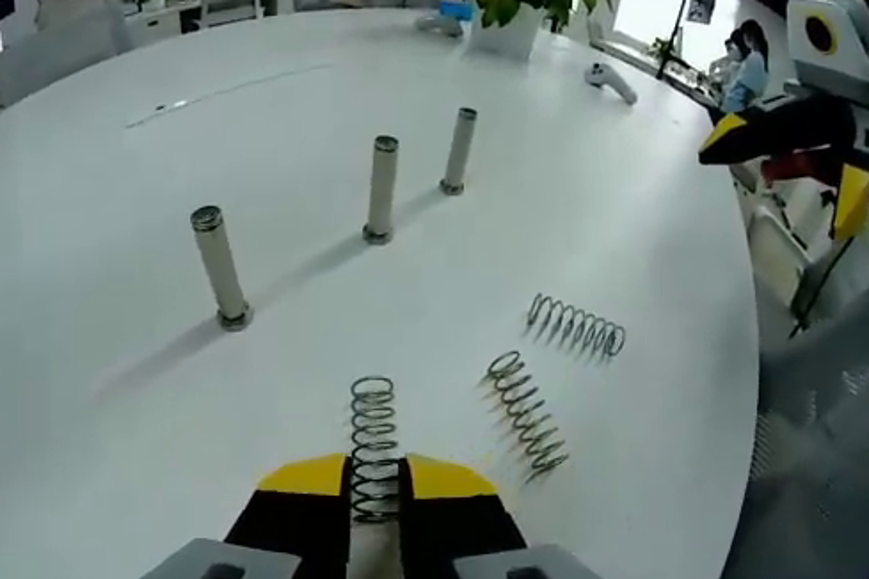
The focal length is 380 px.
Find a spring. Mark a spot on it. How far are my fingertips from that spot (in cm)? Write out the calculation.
Where the fingertips would meet: at (392, 459), depth ≈ 11.6 cm
Spring: at (375, 444), depth ≈ 12.9 cm
Forward = object depth - fingertip depth = 12.9 - 11.6 = 1.3 cm
Right of the fingertips ≈ -0.6 cm
Down from the fingertips ≈ 0.1 cm
Total distance = √(forward² + right² + down²) = √(1.3² + (-0.6)² + 0.1²) = 1.4 cm
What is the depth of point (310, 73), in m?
0.419
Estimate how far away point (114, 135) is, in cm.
29.2
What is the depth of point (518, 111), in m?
0.389
